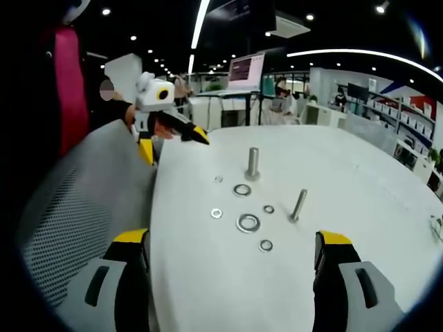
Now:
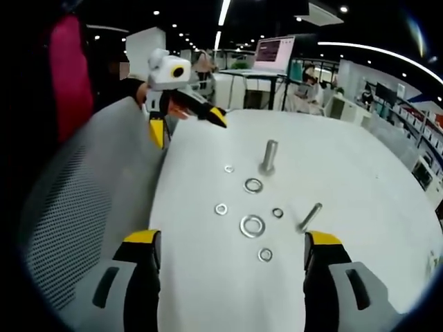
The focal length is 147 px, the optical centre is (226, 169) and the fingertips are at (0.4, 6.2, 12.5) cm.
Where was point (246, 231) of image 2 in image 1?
[243, 227]
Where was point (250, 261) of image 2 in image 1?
[252, 252]
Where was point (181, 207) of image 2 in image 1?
[178, 216]
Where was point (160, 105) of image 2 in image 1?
[148, 125]
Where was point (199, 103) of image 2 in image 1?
[182, 123]
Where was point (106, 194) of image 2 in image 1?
[106, 207]
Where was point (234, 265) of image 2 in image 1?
[238, 259]
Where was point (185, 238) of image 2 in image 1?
[186, 242]
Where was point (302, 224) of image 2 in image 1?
[293, 214]
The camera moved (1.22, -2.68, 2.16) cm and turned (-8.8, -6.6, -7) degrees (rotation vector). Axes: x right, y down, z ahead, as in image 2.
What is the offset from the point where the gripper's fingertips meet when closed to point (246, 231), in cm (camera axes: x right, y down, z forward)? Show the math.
Same point in image 1: (243, 227)
Lens distortion: small
With the camera's turn undone = (243, 227) rotated by (8.8, 6.6, 7) degrees = (254, 206)
Disparity in y = 206 - 231 = -25 px
Pixels from centre = 206 - 169 = 37 px
Depth = (focal length × move down - pixels from centre × move ahead) / disparity = (147 × (-2.68) - 37 × 2.16) / (-25) = (-393.96 - 79.92) / (-25) = -473.88 / (-25) = 19.0 cm
Right of the camera ≈ 2.8 cm
Down from the camera ≈ 8.6 cm
Offset = (right, down, depth) - fingertips = (2.8, 8.6, 19.0) - (0.4, 6.2, 12.5) = (2.4, 2.4, 6.5) cm
Between the fingers? no
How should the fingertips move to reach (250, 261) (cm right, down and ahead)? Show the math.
Same point in image 1: (252, 252)
Lens distortion: too large to triangulate
Depth by eye ≈ 15.5 cm
Right of the camera ≈ 3.0 cm
Down from the camera ≈ 11.5 cm
Offset = (right, down, depth) - fingertips = (3.0, 11.5, 15.5) - (0.4, 6.2, 12.5) = (2.6, 5.3, 3.0) cm
Between the fingers? no
